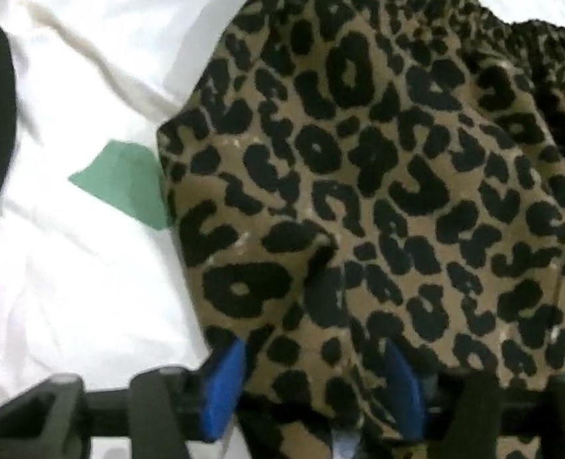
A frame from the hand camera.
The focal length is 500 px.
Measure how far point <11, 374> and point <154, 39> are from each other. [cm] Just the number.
19.1
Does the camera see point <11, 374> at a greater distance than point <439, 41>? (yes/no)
No.
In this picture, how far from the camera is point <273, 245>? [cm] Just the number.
18.4
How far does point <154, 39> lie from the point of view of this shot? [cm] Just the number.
26.1
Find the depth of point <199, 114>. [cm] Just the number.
21.4
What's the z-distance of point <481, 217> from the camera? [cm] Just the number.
22.0
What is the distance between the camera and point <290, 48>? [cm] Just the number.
23.2
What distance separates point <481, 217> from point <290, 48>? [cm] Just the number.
12.3
